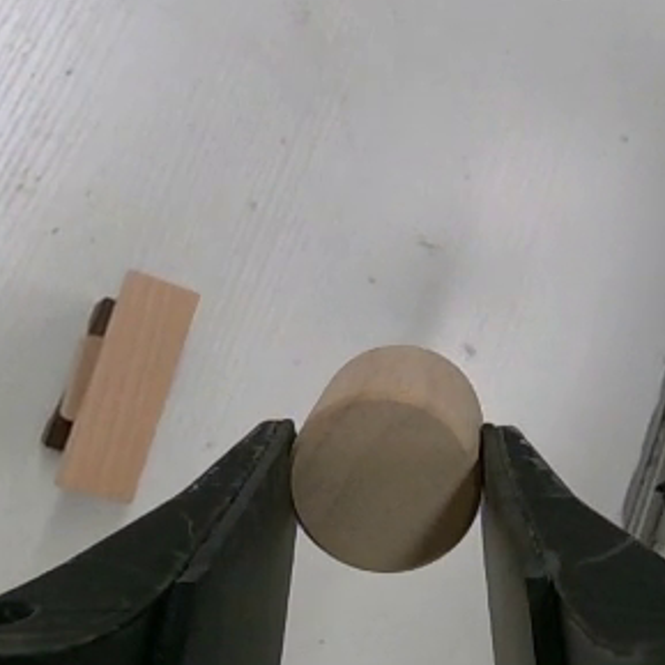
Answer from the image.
If a plate must go to the left of both the pale tan wooden plank at pixel (116, 424) and the pale round wooden cylinder at pixel (385, 459) in the image, which one must it go beside, the pale tan wooden plank at pixel (116, 424) or the pale round wooden cylinder at pixel (385, 459)?
A) the pale round wooden cylinder
B) the pale tan wooden plank
Answer: B)
If the robot finishes with the pale tan wooden plank at pixel (116, 424) and moves on to the pale round wooden cylinder at pixel (385, 459), is its sideways motion in the image to the right or left?
A) left
B) right
Answer: B)
Imagine walking toward the camera from a point far beyond both objects along its line of sight. Which would you reach second, the pale round wooden cylinder at pixel (385, 459) or the pale tan wooden plank at pixel (116, 424)?
A) the pale tan wooden plank
B) the pale round wooden cylinder
Answer: B)
Starting at the camera, which would the arm touch after the longer straight move, the pale round wooden cylinder at pixel (385, 459) or the pale tan wooden plank at pixel (116, 424)?
A) the pale tan wooden plank
B) the pale round wooden cylinder
Answer: A)
